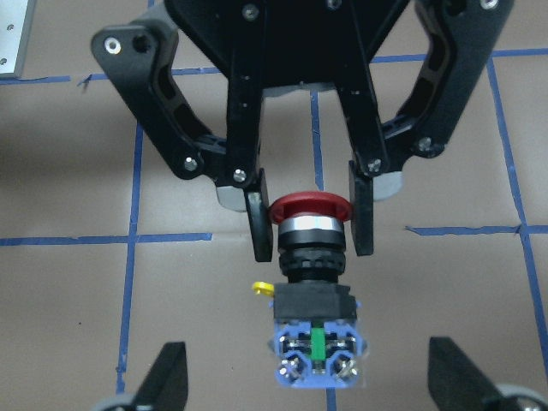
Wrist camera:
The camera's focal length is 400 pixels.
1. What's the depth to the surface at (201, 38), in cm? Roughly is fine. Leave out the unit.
14
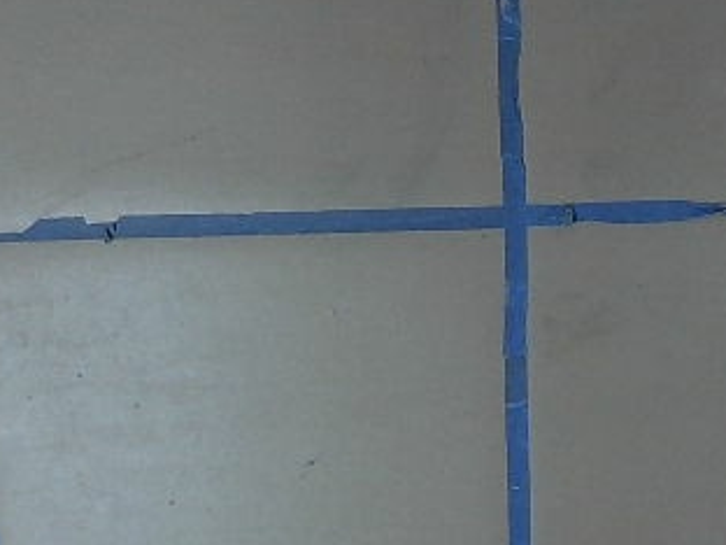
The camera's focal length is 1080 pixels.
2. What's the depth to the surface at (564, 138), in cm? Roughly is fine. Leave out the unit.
47
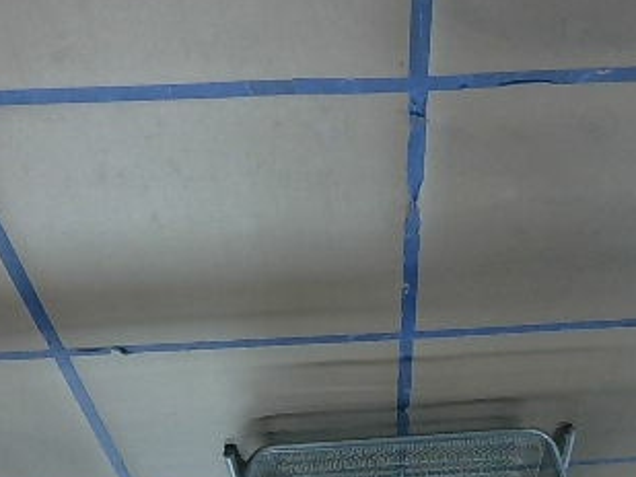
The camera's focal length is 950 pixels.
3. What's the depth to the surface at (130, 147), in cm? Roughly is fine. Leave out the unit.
51
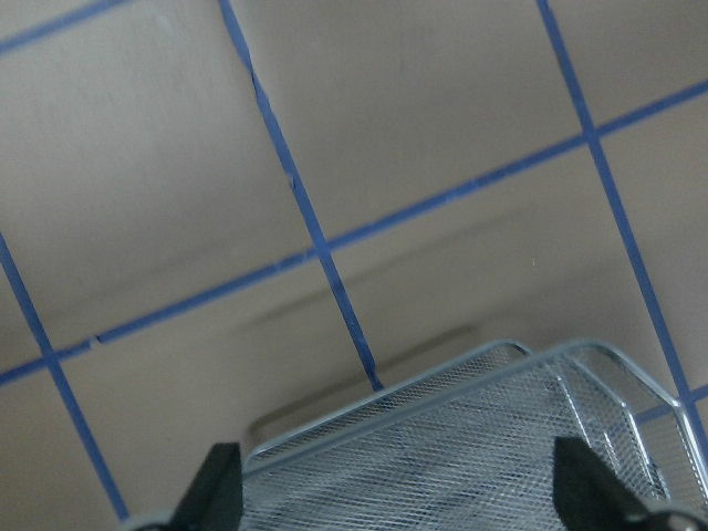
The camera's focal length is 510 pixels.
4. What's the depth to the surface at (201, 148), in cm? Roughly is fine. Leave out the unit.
41
